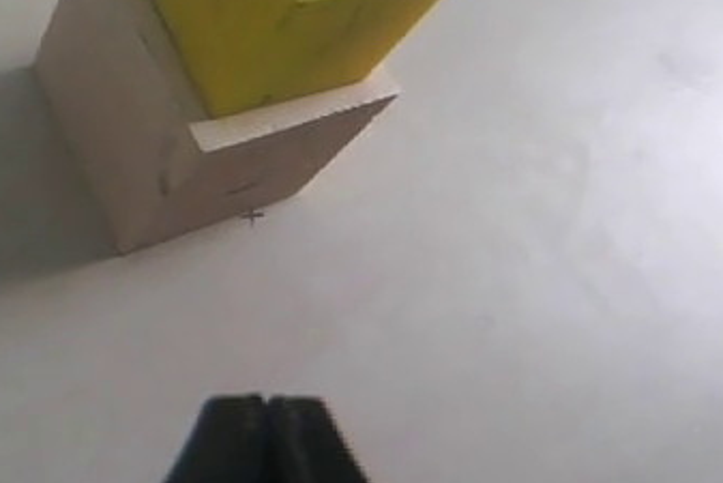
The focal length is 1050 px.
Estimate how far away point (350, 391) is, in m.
0.382
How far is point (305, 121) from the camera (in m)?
0.324
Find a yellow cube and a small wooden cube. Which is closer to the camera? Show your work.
Yellow cube: at (264, 33), depth ≈ 27.7 cm
Small wooden cube: at (170, 168), depth ≈ 31.9 cm
Depths: 27.7 < 31.9
Answer: yellow cube
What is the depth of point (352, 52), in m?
0.312
